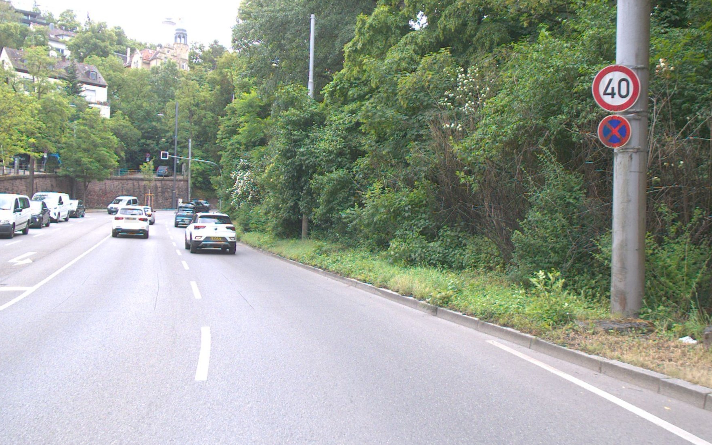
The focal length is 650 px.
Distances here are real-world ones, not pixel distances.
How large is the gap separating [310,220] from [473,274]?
43.7ft

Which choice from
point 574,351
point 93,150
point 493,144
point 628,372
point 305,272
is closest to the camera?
point 628,372

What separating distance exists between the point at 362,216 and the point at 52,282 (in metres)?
7.97

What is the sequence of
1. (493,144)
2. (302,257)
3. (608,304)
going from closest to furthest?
1. (608,304)
2. (493,144)
3. (302,257)

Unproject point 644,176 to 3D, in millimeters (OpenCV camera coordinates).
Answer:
(4412, -665, 9992)

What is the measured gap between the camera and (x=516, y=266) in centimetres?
1114

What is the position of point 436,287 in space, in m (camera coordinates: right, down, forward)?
(1.39, 1.06, 11.28)

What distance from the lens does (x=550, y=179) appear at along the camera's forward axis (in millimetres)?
11247

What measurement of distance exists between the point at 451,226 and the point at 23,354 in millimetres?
10207

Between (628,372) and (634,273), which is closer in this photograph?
(628,372)

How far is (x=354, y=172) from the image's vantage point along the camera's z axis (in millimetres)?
24042

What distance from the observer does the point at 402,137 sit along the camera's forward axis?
68.5 ft

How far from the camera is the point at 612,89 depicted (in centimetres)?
845

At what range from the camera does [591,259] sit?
10382 millimetres

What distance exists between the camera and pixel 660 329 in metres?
7.83

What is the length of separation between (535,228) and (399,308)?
2.68m

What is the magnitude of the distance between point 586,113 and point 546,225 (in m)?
1.98

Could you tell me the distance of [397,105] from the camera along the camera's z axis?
63.1 feet

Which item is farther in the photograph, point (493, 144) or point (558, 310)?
point (493, 144)

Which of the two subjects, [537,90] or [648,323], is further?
[537,90]

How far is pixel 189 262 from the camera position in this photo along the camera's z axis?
21048mm

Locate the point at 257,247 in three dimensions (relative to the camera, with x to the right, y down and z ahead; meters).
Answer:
(-4.52, 1.08, 29.95)

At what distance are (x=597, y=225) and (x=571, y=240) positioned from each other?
450 millimetres
